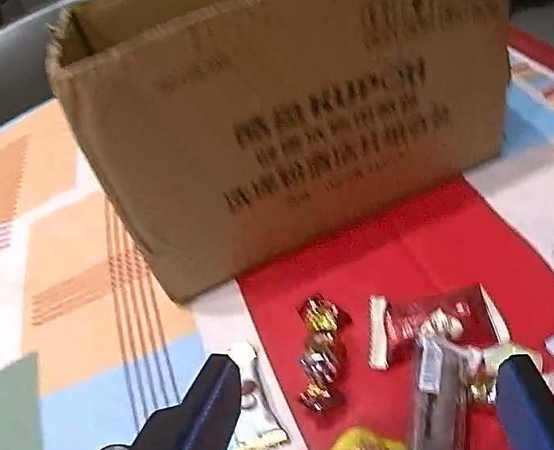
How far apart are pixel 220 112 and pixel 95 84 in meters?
0.058

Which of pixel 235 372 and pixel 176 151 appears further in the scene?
pixel 176 151

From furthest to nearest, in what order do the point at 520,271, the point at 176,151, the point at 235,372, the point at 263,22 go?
the point at 520,271 > the point at 176,151 > the point at 263,22 > the point at 235,372

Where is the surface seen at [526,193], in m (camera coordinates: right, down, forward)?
(0.156, -0.021, 0.281)

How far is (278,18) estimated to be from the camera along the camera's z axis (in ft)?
0.646

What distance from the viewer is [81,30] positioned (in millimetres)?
296

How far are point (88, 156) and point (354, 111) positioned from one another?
13.1 cm

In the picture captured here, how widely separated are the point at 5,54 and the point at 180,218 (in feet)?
1.820

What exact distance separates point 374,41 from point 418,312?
13.1cm

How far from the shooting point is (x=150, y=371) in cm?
26.0

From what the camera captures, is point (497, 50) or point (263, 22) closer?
point (263, 22)

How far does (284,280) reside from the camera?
28.1cm

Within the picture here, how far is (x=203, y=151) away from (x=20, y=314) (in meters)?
0.205

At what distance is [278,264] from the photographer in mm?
291

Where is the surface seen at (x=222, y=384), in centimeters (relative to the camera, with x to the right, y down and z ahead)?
(-1.3, 3.5, 10.6)

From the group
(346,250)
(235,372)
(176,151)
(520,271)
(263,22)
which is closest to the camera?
(235,372)

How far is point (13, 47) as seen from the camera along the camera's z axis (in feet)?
1.977

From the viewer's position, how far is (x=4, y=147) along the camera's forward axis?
0.531 meters

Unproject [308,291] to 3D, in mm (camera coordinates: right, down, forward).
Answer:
(17, 37, 271)

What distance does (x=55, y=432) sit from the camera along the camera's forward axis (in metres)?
0.245

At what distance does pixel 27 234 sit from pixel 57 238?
0.044 m

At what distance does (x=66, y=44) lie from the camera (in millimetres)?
244

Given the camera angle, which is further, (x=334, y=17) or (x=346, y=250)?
(x=346, y=250)
